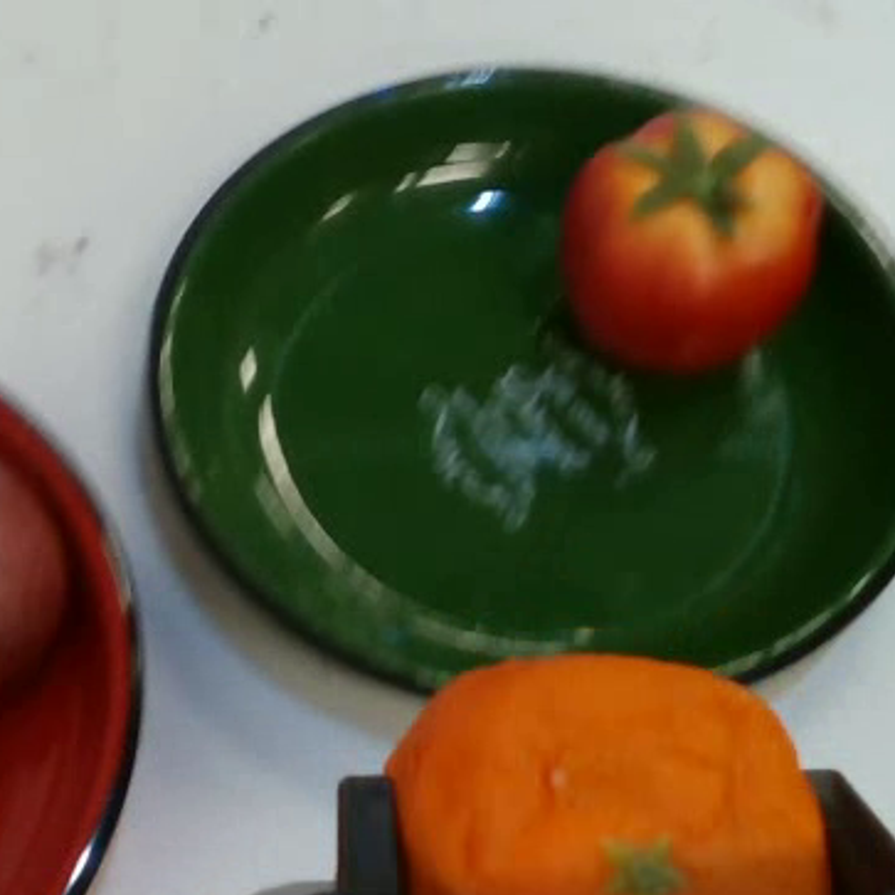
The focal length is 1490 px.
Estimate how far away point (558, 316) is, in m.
0.467
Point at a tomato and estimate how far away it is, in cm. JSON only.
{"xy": [694, 220], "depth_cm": 40.9}
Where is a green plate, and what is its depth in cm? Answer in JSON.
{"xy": [442, 486], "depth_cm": 44.1}
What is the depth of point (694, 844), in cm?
15.8
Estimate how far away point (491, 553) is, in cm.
43.1
